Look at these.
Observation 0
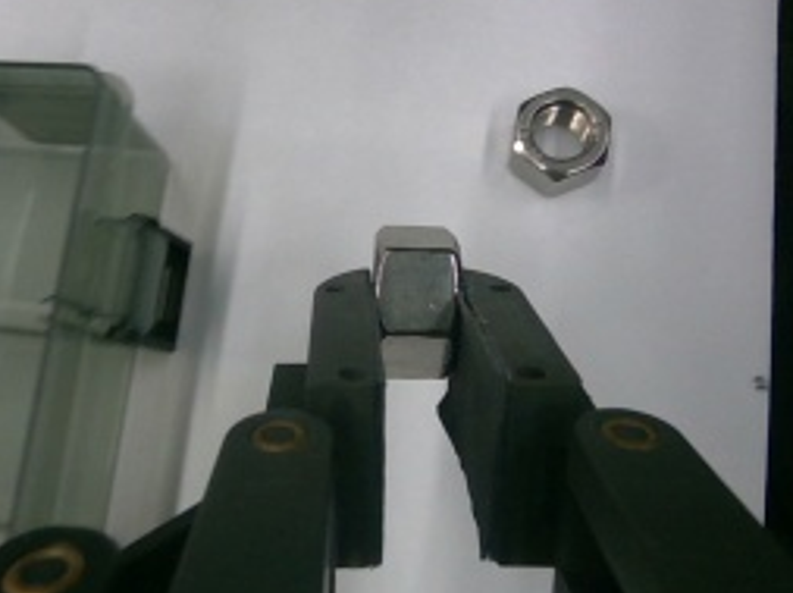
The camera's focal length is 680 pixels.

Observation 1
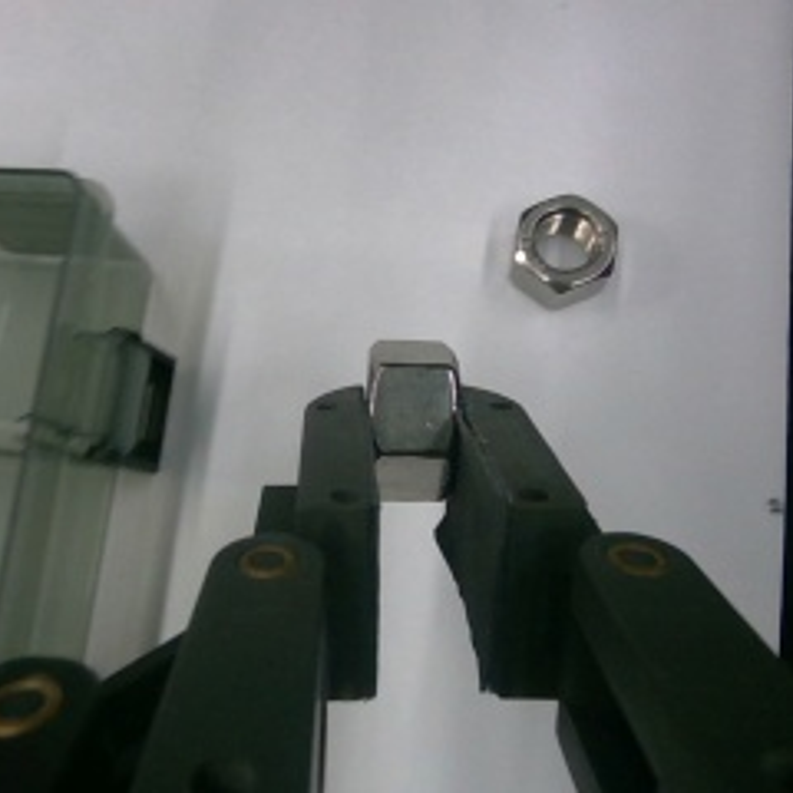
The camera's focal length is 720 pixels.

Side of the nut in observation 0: right.
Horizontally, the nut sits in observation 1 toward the right.
